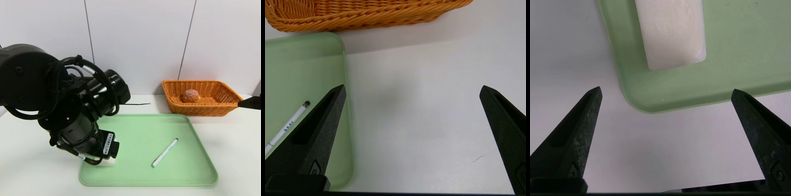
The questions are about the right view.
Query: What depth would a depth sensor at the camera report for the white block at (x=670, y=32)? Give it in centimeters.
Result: 16.6
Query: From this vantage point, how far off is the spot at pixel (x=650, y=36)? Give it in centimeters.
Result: 16.8
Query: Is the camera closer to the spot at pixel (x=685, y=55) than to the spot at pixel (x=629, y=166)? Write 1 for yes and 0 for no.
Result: 1
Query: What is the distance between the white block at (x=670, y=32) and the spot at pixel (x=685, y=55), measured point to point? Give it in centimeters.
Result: 2.6
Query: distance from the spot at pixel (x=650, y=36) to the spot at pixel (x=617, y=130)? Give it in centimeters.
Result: 13.3
